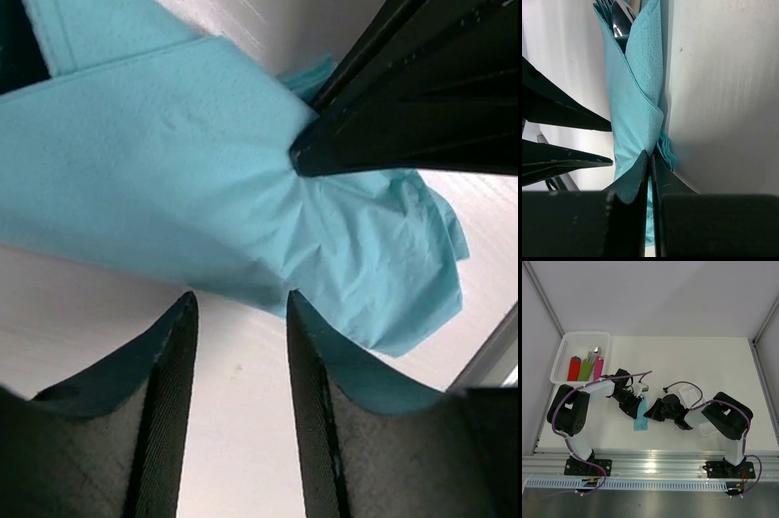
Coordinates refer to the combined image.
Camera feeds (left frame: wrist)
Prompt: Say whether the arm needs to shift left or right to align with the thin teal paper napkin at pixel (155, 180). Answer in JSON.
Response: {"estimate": "left"}

